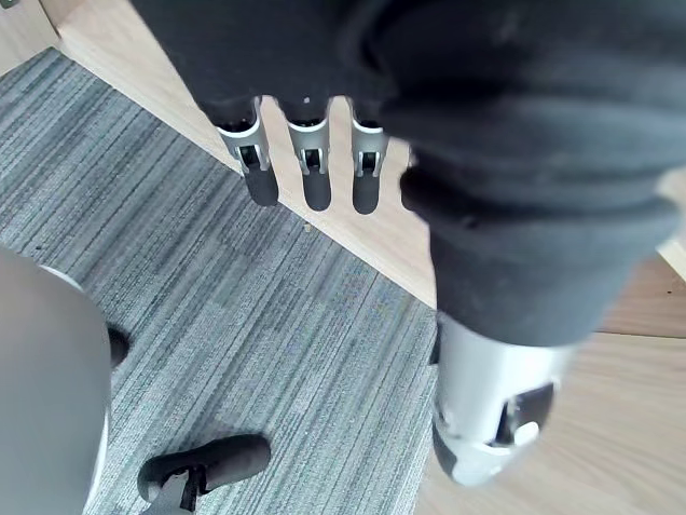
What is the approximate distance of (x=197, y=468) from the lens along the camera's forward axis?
1.646 feet

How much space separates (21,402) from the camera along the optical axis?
13.9 cm

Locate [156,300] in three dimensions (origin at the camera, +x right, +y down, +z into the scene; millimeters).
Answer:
(-297, 69, 531)

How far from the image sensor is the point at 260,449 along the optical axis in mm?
550

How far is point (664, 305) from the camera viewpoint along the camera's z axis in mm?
379

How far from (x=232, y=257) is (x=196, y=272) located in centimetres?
6.2

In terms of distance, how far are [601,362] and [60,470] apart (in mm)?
543

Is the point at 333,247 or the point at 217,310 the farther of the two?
the point at 333,247

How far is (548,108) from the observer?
3.4cm

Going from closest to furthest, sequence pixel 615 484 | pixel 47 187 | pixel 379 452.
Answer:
pixel 615 484
pixel 47 187
pixel 379 452

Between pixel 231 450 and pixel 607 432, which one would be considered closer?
pixel 607 432

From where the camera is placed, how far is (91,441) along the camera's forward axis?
166 millimetres

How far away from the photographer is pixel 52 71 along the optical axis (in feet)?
1.70

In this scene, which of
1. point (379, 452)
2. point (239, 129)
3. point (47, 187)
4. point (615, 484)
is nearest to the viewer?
point (239, 129)

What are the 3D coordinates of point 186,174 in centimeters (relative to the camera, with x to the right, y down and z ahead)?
(-26.6, -14.1, 56.9)

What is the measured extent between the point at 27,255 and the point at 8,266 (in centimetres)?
43.7

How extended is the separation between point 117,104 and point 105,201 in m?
0.16

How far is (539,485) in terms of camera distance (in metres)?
0.42

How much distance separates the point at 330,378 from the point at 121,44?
629 mm

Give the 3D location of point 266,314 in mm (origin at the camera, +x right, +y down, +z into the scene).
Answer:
(-136, 102, 589)

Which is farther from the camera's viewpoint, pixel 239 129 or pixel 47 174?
pixel 47 174

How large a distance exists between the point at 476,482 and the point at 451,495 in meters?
0.59

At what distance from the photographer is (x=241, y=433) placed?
1.810ft
